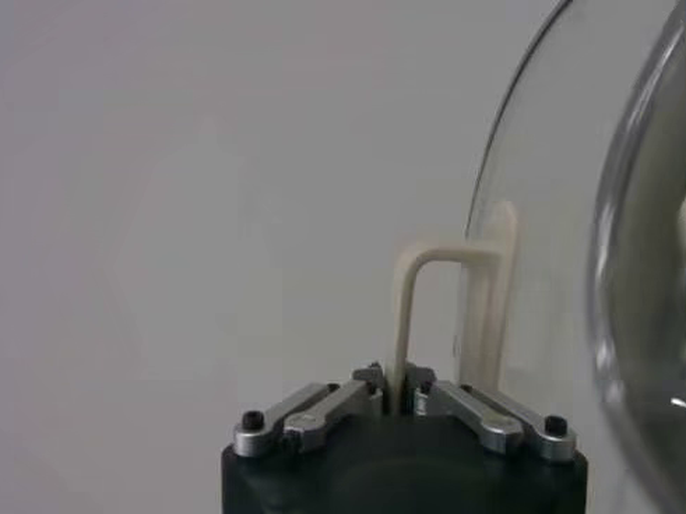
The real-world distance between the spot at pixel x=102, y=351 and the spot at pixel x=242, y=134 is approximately twenty-nine centimetres.
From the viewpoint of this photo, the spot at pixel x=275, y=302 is fifty-one centimetres away.
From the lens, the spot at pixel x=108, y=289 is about fifty-two centimetres away.
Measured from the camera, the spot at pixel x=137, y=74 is forty-eight centimetres away.
